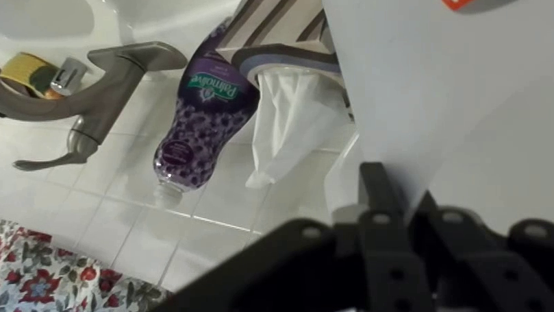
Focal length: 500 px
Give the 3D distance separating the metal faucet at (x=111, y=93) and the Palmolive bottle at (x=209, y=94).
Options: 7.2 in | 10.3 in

10.3 in

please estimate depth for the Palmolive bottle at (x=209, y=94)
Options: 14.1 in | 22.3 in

22.3 in

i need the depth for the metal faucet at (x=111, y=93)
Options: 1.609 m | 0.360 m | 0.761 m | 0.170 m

0.761 m

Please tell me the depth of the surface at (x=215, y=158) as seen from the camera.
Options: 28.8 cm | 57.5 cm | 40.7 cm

57.5 cm

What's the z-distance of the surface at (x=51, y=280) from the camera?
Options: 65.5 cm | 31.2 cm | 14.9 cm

65.5 cm

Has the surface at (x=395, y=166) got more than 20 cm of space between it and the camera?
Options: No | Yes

No

